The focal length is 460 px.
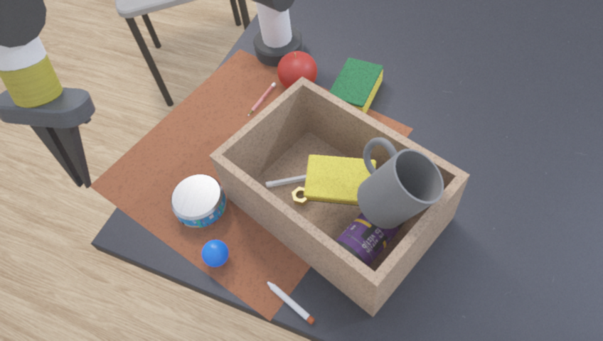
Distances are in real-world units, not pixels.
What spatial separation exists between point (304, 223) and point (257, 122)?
0.187 metres

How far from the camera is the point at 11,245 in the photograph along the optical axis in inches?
61.54

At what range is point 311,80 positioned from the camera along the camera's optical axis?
846 mm

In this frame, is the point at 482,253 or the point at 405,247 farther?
the point at 482,253

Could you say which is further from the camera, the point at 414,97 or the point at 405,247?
the point at 414,97

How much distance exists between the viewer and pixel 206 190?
0.728 meters

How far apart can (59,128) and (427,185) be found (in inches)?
19.33

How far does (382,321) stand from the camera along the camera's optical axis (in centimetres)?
62.4

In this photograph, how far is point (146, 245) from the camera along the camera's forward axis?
72.3 centimetres

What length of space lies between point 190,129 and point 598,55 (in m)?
0.780

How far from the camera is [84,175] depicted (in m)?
0.666

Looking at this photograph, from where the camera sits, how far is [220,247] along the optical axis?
66.8 centimetres

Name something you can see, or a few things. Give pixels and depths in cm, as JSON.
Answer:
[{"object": "nut", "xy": [297, 200], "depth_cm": 72.4}, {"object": "pen", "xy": [291, 302], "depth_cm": 64.1}, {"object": "can", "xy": [198, 201], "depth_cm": 71.8}, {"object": "ball", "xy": [215, 253], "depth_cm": 66.2}]

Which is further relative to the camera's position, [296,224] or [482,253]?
[482,253]

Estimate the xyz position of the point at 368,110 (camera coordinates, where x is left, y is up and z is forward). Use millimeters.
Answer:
(-123, 110, 837)

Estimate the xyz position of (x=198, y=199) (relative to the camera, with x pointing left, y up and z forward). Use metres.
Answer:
(0.163, -0.046, 0.720)

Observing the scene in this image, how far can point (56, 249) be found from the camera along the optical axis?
1538 millimetres

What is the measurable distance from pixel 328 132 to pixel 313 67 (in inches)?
5.71
